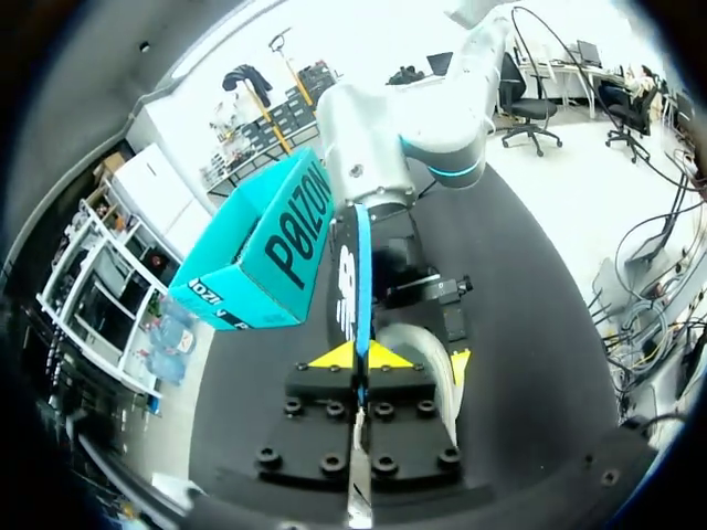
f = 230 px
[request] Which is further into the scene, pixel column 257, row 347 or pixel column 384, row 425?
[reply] Pixel column 257, row 347
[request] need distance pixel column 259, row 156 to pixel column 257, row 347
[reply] About 9.5 ft
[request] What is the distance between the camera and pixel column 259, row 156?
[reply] About 8.5 ft
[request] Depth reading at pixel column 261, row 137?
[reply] About 7.9 ft
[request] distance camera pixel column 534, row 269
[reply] About 0.8 ft
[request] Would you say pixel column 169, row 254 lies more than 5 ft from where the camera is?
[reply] Yes
